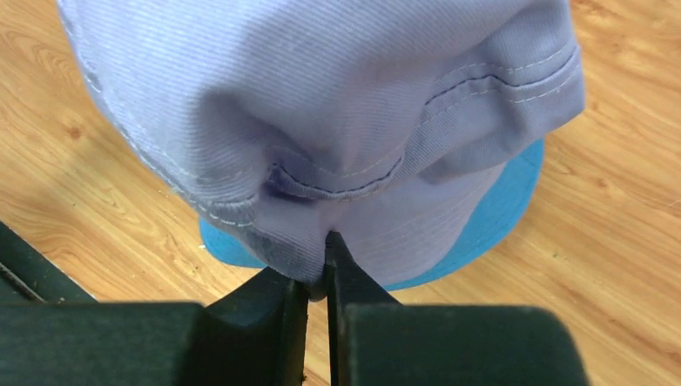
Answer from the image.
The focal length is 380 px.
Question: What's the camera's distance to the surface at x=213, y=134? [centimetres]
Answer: 8.6 centimeters.

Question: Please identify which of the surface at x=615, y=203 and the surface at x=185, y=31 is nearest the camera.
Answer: The surface at x=185, y=31.

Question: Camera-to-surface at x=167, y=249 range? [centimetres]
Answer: 36.6 centimeters.

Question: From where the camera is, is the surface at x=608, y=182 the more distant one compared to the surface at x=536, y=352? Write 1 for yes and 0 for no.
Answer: 1

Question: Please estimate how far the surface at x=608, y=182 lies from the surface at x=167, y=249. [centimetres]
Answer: 43.8 centimeters.

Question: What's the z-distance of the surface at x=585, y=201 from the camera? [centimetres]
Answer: 36.2 centimeters.

